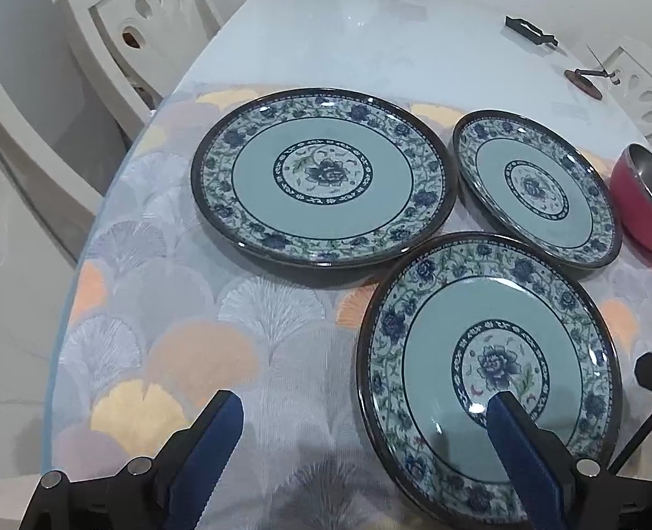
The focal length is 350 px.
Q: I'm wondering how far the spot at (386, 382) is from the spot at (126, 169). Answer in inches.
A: 9.0 in.
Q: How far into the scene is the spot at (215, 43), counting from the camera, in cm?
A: 37.4 cm.
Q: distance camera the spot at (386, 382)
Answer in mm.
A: 158 mm.
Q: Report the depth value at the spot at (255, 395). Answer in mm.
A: 158 mm.
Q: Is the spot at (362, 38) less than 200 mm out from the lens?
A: Nope.
